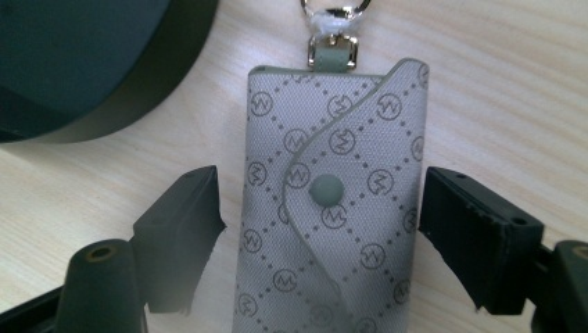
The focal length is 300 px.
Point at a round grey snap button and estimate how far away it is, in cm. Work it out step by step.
Pixel: (326, 189)
Opposite edges: (309, 191), (343, 191)
Span in pixels = 343 - 309 = 34 px
True span ≈ 1.1 cm
Distance from the camera = focal length * true span / span in pixels = 300 * 1.1 / 34 = 9.7 cm
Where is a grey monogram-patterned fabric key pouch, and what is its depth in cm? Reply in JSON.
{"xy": [333, 208], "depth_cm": 9.7}
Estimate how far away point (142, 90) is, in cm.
10.9
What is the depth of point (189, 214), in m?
0.072
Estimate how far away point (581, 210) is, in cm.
11.7
